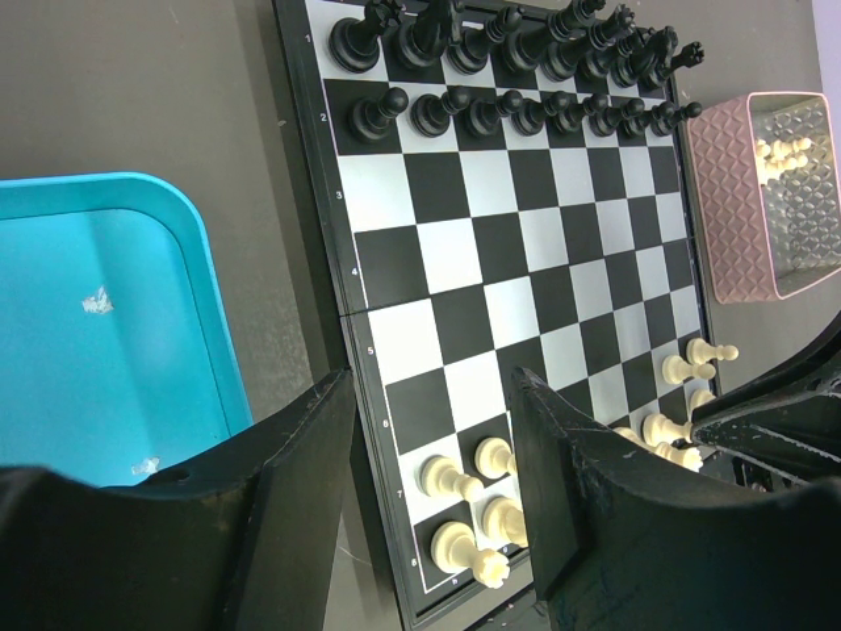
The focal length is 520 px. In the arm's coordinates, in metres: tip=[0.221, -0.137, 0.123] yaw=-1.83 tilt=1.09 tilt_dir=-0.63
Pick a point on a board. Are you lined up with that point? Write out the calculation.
Board: at (486, 257)
Spot straight below the gripper: (300, 378)
Gap right in the picture ≈ 0.096 m
Gap up in the picture ≈ 0.065 m
Picture right, in the arm's axes = (cos(yaw), sin(yaw)) = (cos(-1.83), sin(-1.83)) = (-0.256, -0.967)
Picture up, in the arm's axes = (-sin(yaw), cos(yaw)) = (0.967, -0.256)
Move = gap right · picture right + gap up · picture up = 0.096 · (-0.256, -0.967) + 0.065 · (0.967, -0.256) = (0.038, -0.109) m
Target = tip + move = (0.221, -0.137) + (0.038, -0.109) = (0.259, -0.246) m
Length of the move = √(0.038² + (-0.109)²) = 0.115 m
Lined up (within 0.02 m)? 0.115 ≥ 0.02, so no
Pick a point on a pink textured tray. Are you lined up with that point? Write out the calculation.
Pink textured tray: at (749, 275)
Spot straight below the gripper: (300, 378)
Gap right in the picture ≈ 0.376 m
Gap up in the picture ≈ 0.081 m
Picture right, in the arm's axes = (cos(yaw), sin(yaw)) = (cos(-1.83), sin(-1.83)) = (-0.256, -0.967)
Picture up, in the arm's axes = (-sin(yaw), cos(yaw)) = (0.967, -0.256)
Move = gap right · picture right + gap up · picture up = 0.376 · (-0.256, -0.967) + 0.081 · (0.967, -0.256) = (-0.018, -0.384) m
Target = tip + move = (0.221, -0.137) + (-0.018, -0.384) = (0.203, -0.521) m
Length of the move = √((-0.018)² + (-0.384)²) = 0.384 m
Lined up (within 0.02 m)? 0.384 ≥ 0.02, so no
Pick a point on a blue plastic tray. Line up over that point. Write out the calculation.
Blue plastic tray: at (121, 381)
Spot straight below the gripper: (300, 378)
Gap right in the picture ≈ -0.073 m
Gap up in the picture ≈ -0.001 m
Picture right, in the arm's axes = (cos(yaw), sin(yaw)) = (cos(-1.83), sin(-1.83)) = (-0.256, -0.967)
Picture up, in the arm's axes = (-sin(yaw), cos(yaw)) = (0.967, -0.256)
Move = gap right · picture right + gap up · picture up = -0.073 · (-0.256, -0.967) + (-0.001) · (0.967, -0.256) = (0.018, 0.071) m
Target = tip + move = (0.221, -0.137) + (0.018, 0.071) = (0.239, -0.066) m
Length of the move = √(0.018² + 0.071²) = 0.073 m
Already lined up (within 0.02 m)? 0.073 ≥ 0.02, so no
